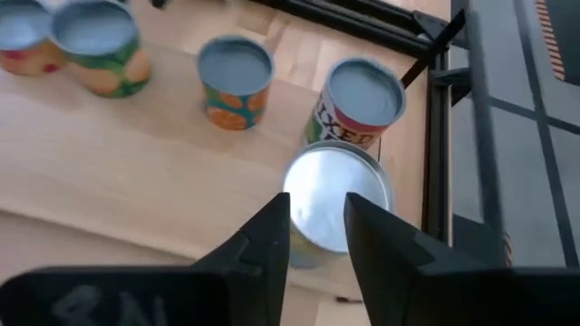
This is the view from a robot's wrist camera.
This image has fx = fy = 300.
### Compared to the silver-topped can seen at column 337, row 198, is the red-labelled can seen at column 362, row 101 down or up on screen?
up

### Does the red-labelled can seen at column 362, row 101 sit left of your fingertips? Answer yes or no.
no

### Are the gripper's fingertips right or left of the silver-topped can seen at column 337, row 198 from this viewpoint?
left

### Would a 20 mm forward shift leave the gripper's fingertips beyond the silver-topped can seen at column 337, row 198? Answer yes or no.
no

